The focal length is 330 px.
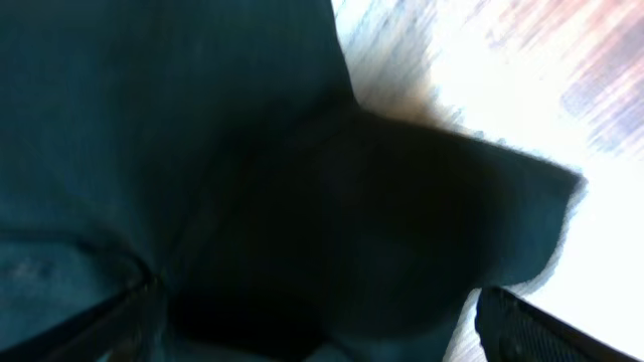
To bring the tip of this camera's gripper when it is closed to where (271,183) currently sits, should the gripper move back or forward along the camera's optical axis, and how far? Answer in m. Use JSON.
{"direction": "forward", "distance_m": 0.047}

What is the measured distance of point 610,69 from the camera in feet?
0.41

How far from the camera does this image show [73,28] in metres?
0.13

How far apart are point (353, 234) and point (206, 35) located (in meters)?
0.10

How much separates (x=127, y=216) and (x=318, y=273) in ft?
0.30

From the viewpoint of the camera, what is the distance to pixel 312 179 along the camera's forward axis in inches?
5.54

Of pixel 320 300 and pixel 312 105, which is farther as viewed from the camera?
pixel 320 300

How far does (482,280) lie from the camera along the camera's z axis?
0.501 ft

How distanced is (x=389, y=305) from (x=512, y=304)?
0.09 metres

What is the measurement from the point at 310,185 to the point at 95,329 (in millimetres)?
90

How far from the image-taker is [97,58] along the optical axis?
0.13 m

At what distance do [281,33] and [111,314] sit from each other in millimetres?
106

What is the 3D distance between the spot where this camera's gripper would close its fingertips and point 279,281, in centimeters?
6.5

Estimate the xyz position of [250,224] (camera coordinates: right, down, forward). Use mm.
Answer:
(-33, 19, 148)

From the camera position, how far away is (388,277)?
0.15m

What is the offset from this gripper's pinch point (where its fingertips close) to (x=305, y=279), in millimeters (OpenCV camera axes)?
(-7, 12, 60)

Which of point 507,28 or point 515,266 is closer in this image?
point 507,28

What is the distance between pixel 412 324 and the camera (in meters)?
0.16

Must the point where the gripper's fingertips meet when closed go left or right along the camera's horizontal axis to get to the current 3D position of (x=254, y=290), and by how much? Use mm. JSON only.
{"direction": "left", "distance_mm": 32}

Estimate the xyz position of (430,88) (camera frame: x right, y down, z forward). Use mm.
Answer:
(43, -37, 129)

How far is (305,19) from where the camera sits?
0.12m

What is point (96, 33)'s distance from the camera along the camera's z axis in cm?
12.6

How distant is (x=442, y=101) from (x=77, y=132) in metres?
0.15

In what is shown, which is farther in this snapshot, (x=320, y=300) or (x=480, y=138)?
(x=320, y=300)

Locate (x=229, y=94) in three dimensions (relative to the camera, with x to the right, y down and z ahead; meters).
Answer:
(-0.037, -0.036, 0.132)
